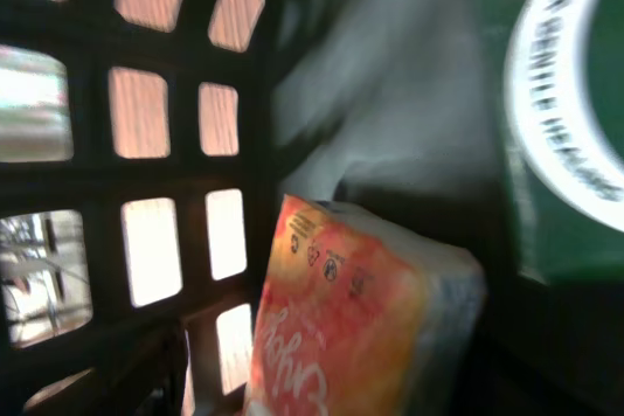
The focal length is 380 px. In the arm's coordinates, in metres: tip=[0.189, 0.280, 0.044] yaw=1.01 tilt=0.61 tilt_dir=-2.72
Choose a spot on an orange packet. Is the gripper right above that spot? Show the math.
Orange packet: pixel (342, 311)
Where the gripper would land: (306, 340)
Error right in the picture ≈ 0.015 m
Error up in the picture ≈ 0.015 m
Picture right, in the arm's axes = (cos(yaw), sin(yaw)) = (cos(1.01), sin(1.01)) = (0.532, 0.847)
Picture up, in the arm's axes = (-sin(yaw), cos(yaw)) = (-0.847, 0.532)
Move = error right × picture right + error up × picture up = 0.015 × (0.532, 0.847) + 0.015 × (-0.847, 0.532) = (-0.005, 0.021) m
Target = tip + move = (0.189, 0.280) + (-0.005, 0.021) = (0.184, 0.301) m
Length of the move = √((-0.005)² + 0.021²) = 0.022 m
Lined up (within 0.02 m)? 0.022 ≥ 0.02, so no
